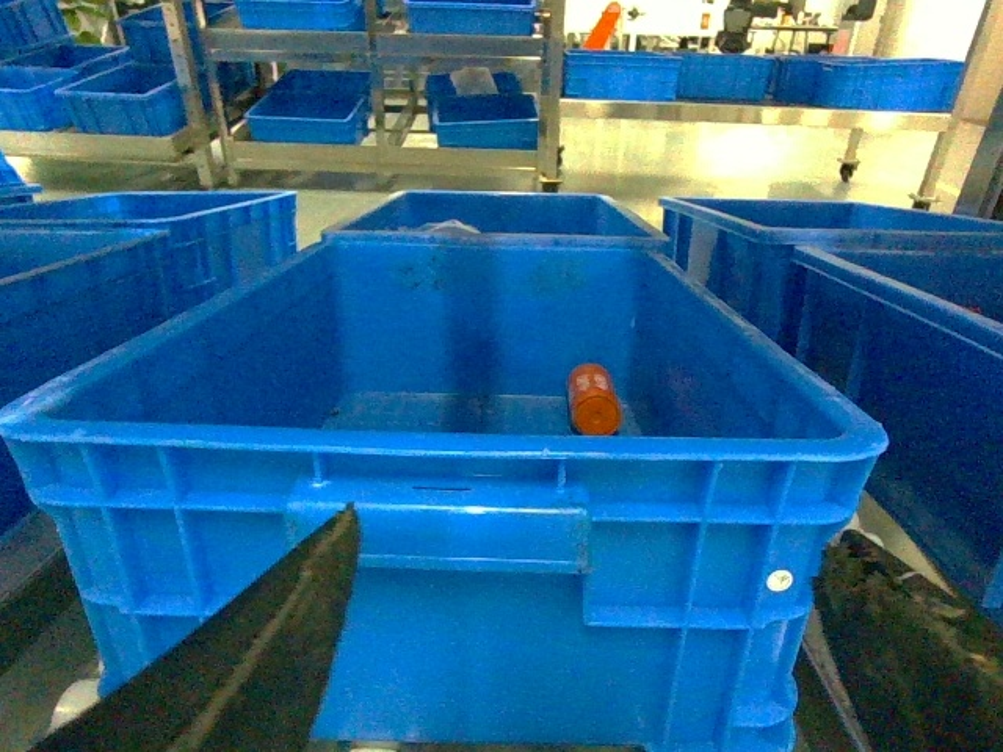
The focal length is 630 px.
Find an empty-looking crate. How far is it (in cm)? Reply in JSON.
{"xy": [615, 580], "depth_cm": 24.1}
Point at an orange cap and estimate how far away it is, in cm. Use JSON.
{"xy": [593, 403], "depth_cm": 55.1}
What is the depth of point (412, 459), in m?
0.21
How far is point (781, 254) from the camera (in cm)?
64.6
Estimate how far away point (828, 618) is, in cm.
9.9
